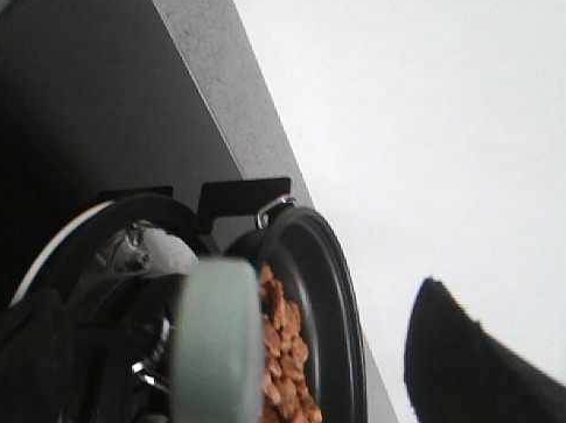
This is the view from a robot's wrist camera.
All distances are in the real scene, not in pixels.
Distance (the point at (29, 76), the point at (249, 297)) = 159 mm.
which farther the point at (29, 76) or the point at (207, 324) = The point at (29, 76).
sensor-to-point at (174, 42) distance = 317 mm.
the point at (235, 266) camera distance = 96 mm.
